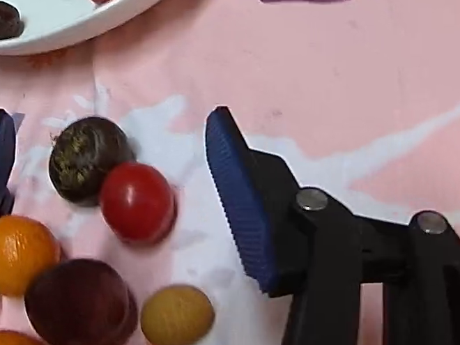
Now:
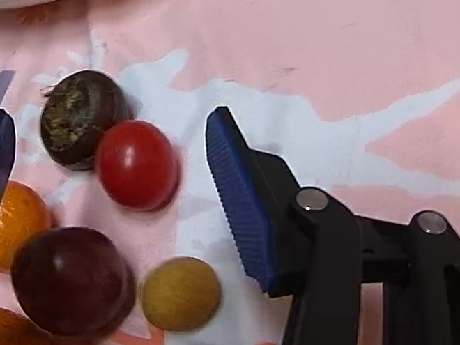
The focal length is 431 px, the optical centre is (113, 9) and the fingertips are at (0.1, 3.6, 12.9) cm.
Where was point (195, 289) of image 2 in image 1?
[190, 313]
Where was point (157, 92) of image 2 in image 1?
[156, 135]
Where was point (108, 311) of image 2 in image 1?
[112, 332]
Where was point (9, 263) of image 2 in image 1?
[22, 290]
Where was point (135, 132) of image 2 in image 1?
[136, 172]
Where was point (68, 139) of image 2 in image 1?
[75, 179]
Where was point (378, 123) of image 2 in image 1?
[360, 161]
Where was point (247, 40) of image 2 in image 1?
[239, 85]
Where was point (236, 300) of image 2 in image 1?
[226, 322]
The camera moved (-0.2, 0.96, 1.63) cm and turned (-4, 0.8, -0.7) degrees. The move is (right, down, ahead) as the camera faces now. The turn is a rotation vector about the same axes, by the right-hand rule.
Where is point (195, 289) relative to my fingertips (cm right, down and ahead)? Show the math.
In image 1: (190, 313)
Lens distortion: too large to triangulate
Depth ≈ 10.4 cm
Right of the camera ≈ 2.4 cm
Down from the camera ≈ 8.2 cm
Offset = (right, down, depth) − fingertips = (2.4, 8.2, 10.4) − (0.1, 3.6, 12.9) = (2.3, 4.6, -2.5) cm
Between the fingers? no
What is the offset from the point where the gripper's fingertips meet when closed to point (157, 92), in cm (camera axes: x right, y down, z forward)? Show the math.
In image 1: (156, 135)
Lens distortion: too large to triangulate
Depth ≈ 18.2 cm
Right of the camera = (x − centre x) × depth ÷ focal length = (157 − 113) × 18.2 ÷ 431 = 1.9 cm
Down from the camera = (y − centre y) × depth ÷ focal length = (92 − 9) × 18.2 ÷ 431 = 3.5 cm
Offset = (right, down, depth) − fingertips = (1.9, 3.5, 18.2) − (0.1, 3.6, 12.9) = (1.8, -0.1, 5.3) cm
Between the fingers? no
